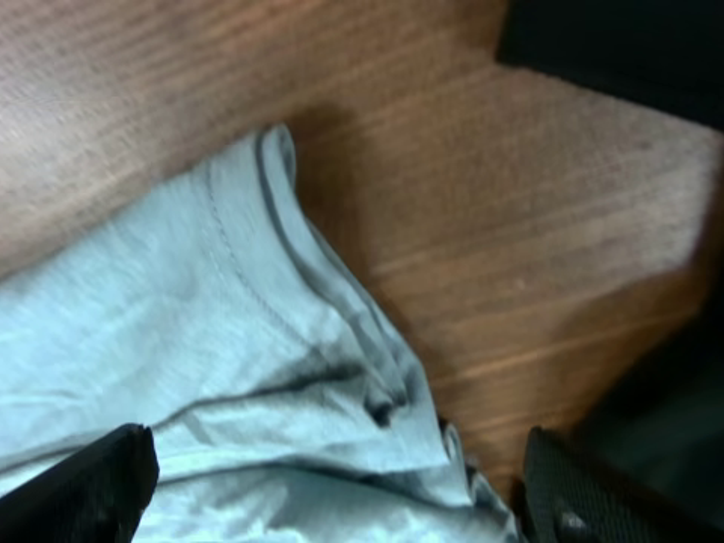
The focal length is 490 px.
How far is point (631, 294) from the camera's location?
0.152m

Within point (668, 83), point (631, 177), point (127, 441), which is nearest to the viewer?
point (127, 441)

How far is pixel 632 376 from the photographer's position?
161 mm

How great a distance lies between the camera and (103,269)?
5.62 inches

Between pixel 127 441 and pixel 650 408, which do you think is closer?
pixel 127 441

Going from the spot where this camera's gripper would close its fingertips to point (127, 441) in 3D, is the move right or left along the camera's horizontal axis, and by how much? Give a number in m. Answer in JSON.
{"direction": "left", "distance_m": 0.036}

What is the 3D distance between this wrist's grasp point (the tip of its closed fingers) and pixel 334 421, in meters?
0.066

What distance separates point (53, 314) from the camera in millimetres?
152

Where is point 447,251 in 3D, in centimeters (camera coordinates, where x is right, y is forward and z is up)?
(2.5, 14.8, 0.6)

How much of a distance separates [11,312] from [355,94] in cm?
13.0

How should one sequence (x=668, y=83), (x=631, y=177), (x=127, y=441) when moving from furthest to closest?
(x=631, y=177) → (x=668, y=83) → (x=127, y=441)

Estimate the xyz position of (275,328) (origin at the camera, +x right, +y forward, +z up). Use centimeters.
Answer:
(-2.6, 14.4, -1.7)

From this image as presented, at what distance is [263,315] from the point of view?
14.2 centimetres

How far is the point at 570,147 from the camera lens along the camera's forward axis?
5.18 inches

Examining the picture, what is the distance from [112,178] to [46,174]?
0.067 feet

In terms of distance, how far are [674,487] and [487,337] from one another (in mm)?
93

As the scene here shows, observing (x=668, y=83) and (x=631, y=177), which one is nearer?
(x=668, y=83)

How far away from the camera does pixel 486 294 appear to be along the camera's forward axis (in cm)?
15.4

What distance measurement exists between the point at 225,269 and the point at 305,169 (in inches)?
1.41

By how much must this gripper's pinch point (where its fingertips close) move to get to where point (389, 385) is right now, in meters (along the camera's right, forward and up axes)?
(0.014, 0.064, -0.002)

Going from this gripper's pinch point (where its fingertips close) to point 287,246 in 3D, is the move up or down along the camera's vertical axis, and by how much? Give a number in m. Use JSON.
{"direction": "up", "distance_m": 0.041}

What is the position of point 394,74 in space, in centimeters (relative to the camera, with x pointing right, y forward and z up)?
(0.8, 12.4, 5.0)

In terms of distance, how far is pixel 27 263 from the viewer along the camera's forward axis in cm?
15.6

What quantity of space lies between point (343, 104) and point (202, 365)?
92 mm

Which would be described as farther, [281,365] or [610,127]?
[281,365]

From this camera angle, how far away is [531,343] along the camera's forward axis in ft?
0.533

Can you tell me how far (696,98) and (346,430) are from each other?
13.2 centimetres
